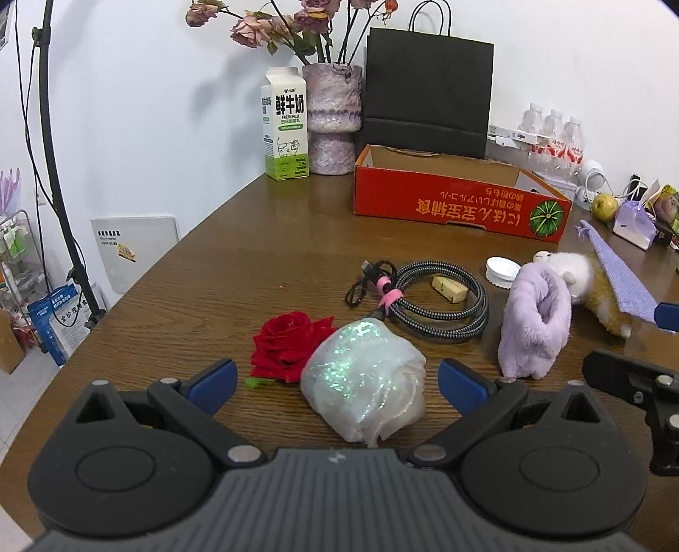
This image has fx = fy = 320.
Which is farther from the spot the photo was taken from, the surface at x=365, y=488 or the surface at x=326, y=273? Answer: The surface at x=326, y=273.
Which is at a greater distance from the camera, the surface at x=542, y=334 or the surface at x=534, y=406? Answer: The surface at x=542, y=334.
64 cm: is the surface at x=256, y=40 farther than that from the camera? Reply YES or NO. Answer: NO.
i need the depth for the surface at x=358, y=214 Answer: 43.2 cm.
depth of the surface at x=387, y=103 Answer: 54.2 cm.
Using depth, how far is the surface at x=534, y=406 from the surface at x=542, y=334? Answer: 10.4 cm.
